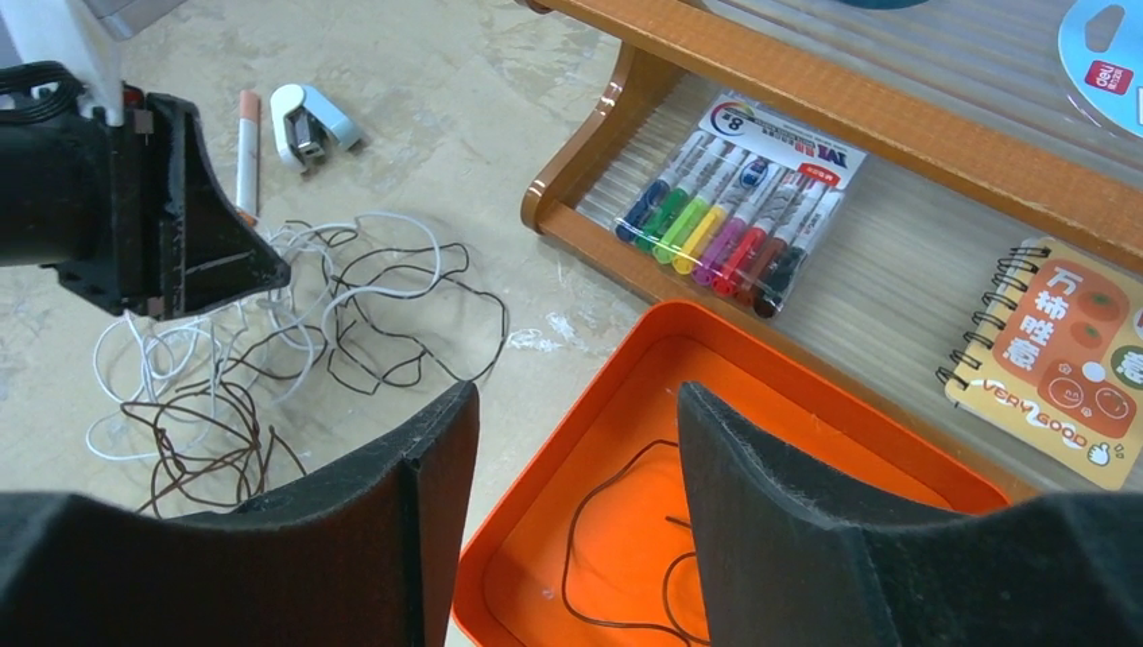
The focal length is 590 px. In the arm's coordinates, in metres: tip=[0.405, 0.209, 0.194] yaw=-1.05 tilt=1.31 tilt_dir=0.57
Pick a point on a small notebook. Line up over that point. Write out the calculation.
Small notebook: at (1045, 376)
Going straight down, the gripper lands at: (634, 494)
Error right in the picture ≈ 0.199 m
Error up in the picture ≈ 0.046 m
Picture right, in the arm's axes = (cos(yaw), sin(yaw)) = (cos(-1.05), sin(-1.05)) = (0.498, -0.867)
Picture up, in the arm's axes = (-sin(yaw), cos(yaw)) = (0.867, 0.498)
Move = error right * picture right + error up * picture up = 0.199 * (0.498, -0.867) + 0.046 * (0.867, 0.498) = (0.139, -0.150) m
Target = tip + move = (0.405, 0.209) + (0.139, -0.150) = (0.544, 0.059) m
Length of the move = sqrt(0.139^2 + (-0.150)^2) = 0.205 m
Lined up before the move (within 0.02 m)? 0.205 >= 0.02, so no
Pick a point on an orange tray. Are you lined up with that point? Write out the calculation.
Orange tray: at (684, 347)
Going straight down, the gripper lands at: (634, 494)
Error right in the picture ≈ 0.032 m
Error up in the picture ≈ 0.081 m
Picture right, in the arm's axes = (cos(yaw), sin(yaw)) = (cos(-1.05), sin(-1.05)) = (0.498, -0.867)
Picture up, in the arm's axes = (-sin(yaw), cos(yaw)) = (0.867, 0.498)
Move = error right * picture right + error up * picture up = 0.032 * (0.498, -0.867) + 0.081 * (0.867, 0.498) = (0.086, 0.013) m
Target = tip + move = (0.405, 0.209) + (0.086, 0.013) = (0.491, 0.222) m
Length of the move = sqrt(0.086^2 + 0.013^2) = 0.087 m
Lined up (within 0.02 m)? 0.087 >= 0.02, so no
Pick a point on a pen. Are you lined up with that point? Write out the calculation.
Pen: at (724, 174)
Going straight down, the gripper lands at: (634, 494)
Error right in the picture ≈ 0.061 m
Error up in the picture ≈ 0.174 m
Picture right, in the arm's axes = (cos(yaw), sin(yaw)) = (cos(-1.05), sin(-1.05)) = (0.498, -0.867)
Picture up, in the arm's axes = (-sin(yaw), cos(yaw)) = (0.867, 0.498)
Move = error right * picture right + error up * picture up = 0.061 * (0.498, -0.867) + 0.174 * (0.867, 0.498) = (0.181, 0.034) m
Target = tip + move = (0.405, 0.209) + (0.181, 0.034) = (0.586, 0.243) m
Length of the move = sqrt(0.181^2 + 0.034^2) = 0.184 m
Lined up (within 0.02 m)? 0.184 >= 0.02, so no
